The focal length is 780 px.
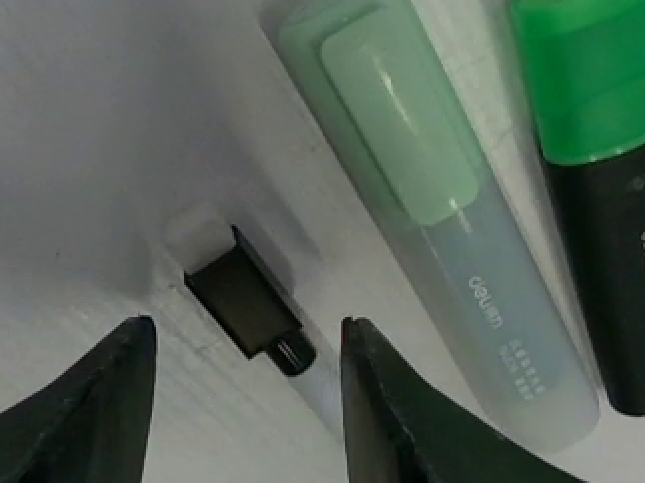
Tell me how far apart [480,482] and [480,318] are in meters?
0.085

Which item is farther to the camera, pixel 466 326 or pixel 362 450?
pixel 466 326

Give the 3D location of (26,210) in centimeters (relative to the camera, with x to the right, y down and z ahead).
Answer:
(-5.6, -0.6, 14.6)

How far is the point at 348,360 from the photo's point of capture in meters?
0.130

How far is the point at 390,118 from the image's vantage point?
13.4 centimetres

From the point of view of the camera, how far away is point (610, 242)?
0.158 m

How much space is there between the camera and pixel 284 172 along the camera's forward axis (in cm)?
15.3

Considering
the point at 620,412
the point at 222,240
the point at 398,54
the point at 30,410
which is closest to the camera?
the point at 30,410

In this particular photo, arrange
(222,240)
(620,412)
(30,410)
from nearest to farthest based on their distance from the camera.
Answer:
(30,410)
(222,240)
(620,412)

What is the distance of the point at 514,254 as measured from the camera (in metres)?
0.156

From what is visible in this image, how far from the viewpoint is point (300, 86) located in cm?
14.0

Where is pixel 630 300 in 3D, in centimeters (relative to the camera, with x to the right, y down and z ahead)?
(6.5, 1.2, 16.7)

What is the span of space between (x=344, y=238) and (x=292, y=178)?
0.058 ft

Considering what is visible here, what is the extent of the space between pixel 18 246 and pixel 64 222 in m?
0.010

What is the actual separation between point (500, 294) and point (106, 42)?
9.0cm

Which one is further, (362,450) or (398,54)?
(398,54)

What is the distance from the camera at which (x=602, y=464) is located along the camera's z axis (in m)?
0.205

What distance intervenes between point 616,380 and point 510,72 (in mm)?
79

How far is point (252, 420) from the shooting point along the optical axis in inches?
7.01

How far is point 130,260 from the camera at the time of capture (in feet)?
0.508

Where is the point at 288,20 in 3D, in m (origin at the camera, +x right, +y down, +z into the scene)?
(-0.006, -0.038, 0.132)

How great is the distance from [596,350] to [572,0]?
0.278 feet

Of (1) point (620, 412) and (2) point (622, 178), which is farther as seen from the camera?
(1) point (620, 412)
